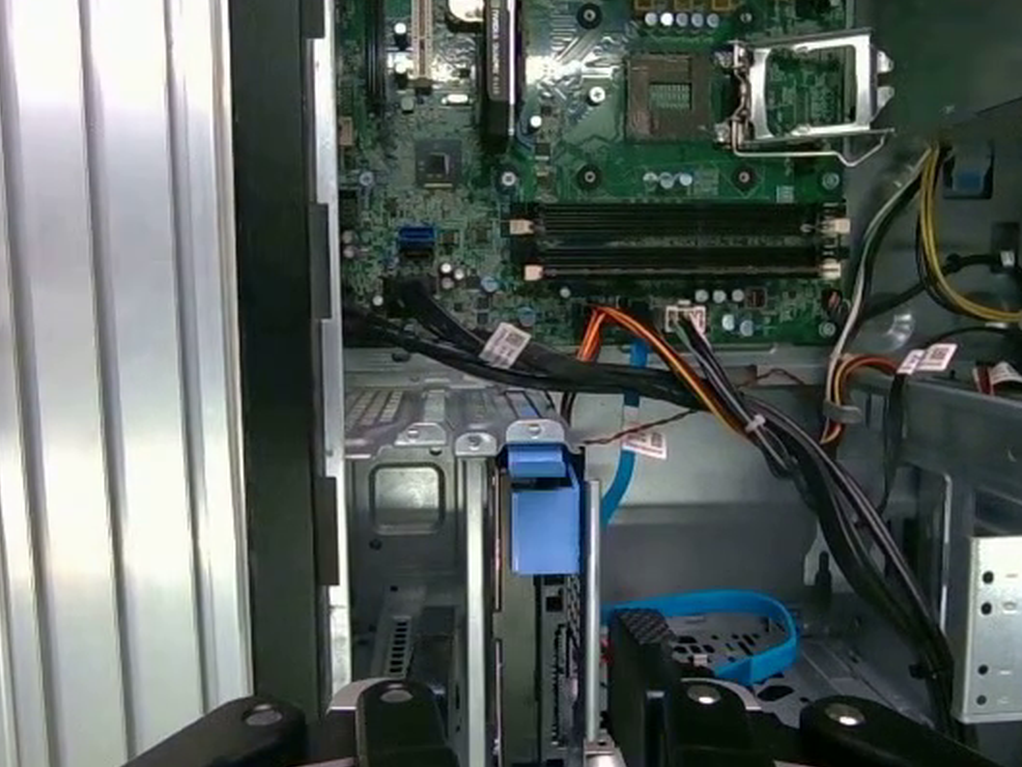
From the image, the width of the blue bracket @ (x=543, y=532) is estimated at 2.1 cm.
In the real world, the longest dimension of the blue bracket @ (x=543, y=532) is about 4.1 cm.
